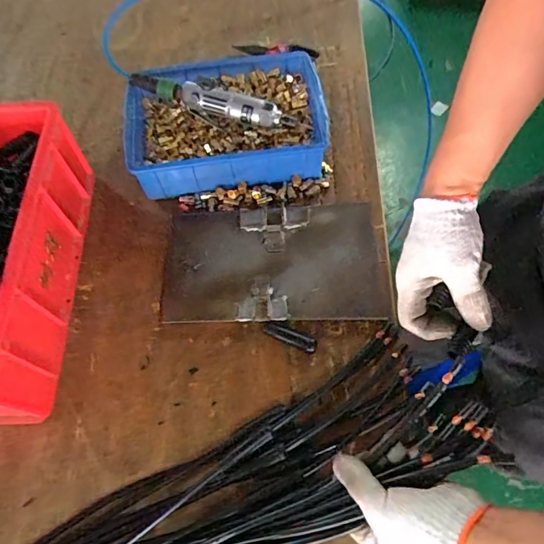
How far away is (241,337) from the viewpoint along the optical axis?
0.596m

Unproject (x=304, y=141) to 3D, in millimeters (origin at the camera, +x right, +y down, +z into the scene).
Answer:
(48, -196, 669)

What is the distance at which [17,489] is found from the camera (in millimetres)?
527

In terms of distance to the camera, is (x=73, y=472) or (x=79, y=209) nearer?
(x=73, y=472)

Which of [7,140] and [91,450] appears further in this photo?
[7,140]

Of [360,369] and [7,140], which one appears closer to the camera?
[360,369]

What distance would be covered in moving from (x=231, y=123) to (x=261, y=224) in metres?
0.175

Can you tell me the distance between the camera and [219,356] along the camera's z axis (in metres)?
0.589

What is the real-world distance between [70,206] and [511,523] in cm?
62.3

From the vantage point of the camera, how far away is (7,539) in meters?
0.498

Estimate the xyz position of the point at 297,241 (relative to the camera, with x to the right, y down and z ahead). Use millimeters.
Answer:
(37, -45, 644)

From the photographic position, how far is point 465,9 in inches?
72.77

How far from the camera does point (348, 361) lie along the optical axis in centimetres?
58.2

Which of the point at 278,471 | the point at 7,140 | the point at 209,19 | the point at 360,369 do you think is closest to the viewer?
the point at 278,471

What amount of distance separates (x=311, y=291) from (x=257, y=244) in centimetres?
10.5

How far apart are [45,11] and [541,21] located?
3.125 feet

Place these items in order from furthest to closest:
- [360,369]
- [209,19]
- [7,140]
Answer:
[209,19], [7,140], [360,369]

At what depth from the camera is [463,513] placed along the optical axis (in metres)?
0.362

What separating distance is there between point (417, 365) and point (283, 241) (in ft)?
0.804

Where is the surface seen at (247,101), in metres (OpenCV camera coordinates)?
(-0.036, -0.249, 0.654)

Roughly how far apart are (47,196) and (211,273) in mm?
232

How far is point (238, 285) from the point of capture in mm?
614

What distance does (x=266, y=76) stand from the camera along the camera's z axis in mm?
719
